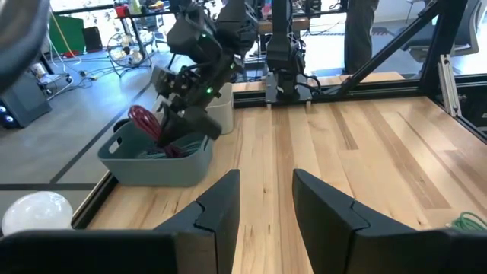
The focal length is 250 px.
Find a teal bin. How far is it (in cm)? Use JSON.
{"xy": [181, 171], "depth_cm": 44.4}
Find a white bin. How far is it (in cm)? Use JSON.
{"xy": [221, 106], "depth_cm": 56.2}
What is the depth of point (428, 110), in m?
0.594
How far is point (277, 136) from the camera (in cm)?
58.0
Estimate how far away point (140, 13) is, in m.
3.582
